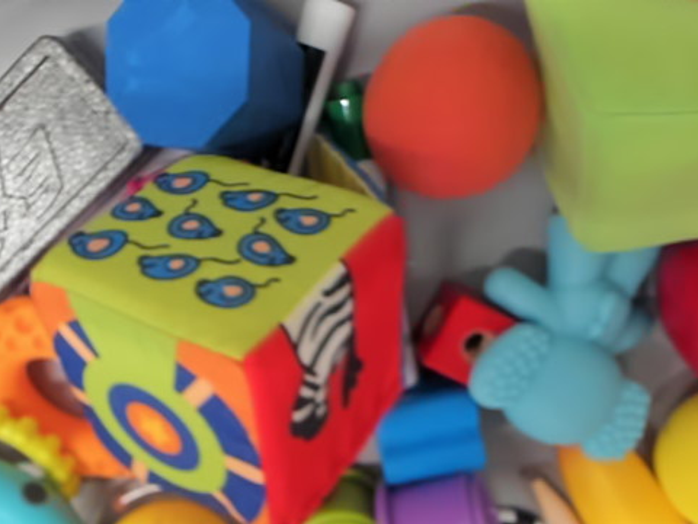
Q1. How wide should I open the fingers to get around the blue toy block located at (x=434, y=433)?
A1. 40 millimeters.

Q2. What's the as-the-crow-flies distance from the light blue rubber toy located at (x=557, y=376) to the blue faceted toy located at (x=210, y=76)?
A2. 164 millimeters.

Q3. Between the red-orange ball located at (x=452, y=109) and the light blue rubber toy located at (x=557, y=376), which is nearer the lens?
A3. The red-orange ball.

